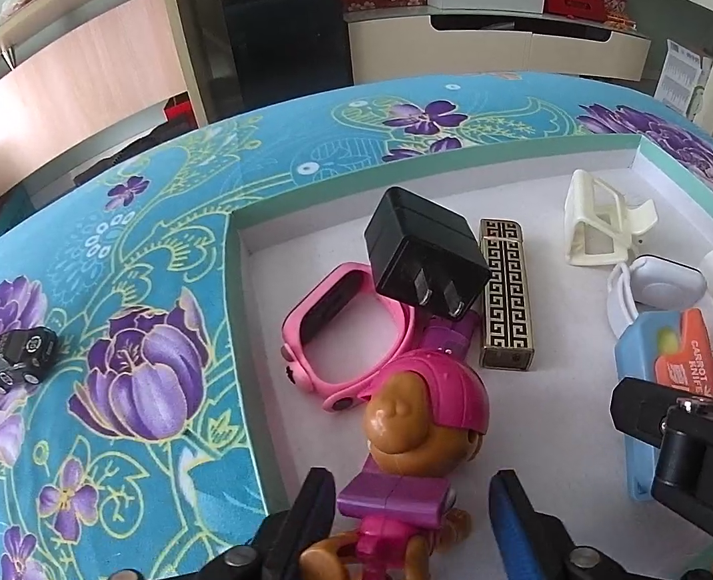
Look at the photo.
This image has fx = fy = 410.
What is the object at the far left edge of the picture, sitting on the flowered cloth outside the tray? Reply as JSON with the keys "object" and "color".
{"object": "toy vehicle", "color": "black"}
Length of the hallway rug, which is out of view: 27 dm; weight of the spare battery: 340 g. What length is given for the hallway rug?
27 dm
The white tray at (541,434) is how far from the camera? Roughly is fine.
Approx. 13 cm.
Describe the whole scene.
A shallow white tray with a pale green rim sits on a table covered by a blue cloth with purple flowers. It holds a mix of small items, including a toy figure in a pink helmet, a black plug adapter, a pink band and a patterned metallic bar. Dark gripper parts show along the bottom and right, and there is furniture in the background.
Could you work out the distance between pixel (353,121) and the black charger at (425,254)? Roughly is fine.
Approx. 21 cm.
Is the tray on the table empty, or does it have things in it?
The tray has several things in it.
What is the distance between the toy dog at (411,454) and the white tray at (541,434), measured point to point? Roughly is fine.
Approx. 6 cm.
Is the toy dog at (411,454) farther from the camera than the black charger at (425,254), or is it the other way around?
The black charger.
